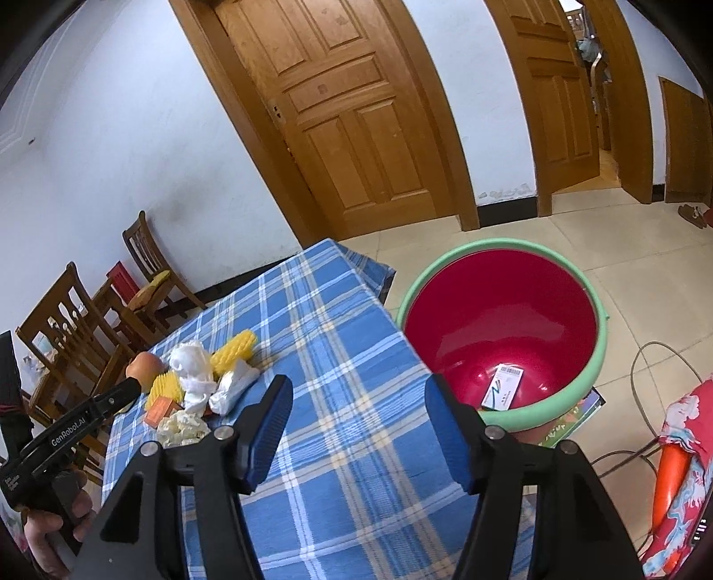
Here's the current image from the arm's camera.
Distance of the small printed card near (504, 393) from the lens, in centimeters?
approx. 40.0 centimeters
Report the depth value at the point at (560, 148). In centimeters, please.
approx. 110.0 centimeters
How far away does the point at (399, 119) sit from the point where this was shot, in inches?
approx. 44.9 inches
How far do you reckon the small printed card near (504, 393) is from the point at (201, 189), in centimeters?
approx. 168.1 centimeters
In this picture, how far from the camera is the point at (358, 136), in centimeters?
approx. 124.9 centimeters
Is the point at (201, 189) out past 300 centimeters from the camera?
no
